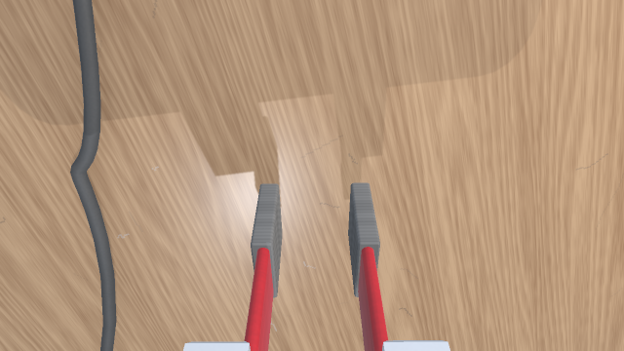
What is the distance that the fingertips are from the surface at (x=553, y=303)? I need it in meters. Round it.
0.14

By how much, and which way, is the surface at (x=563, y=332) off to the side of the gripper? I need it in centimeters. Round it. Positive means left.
-13

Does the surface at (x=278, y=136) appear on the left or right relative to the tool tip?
left

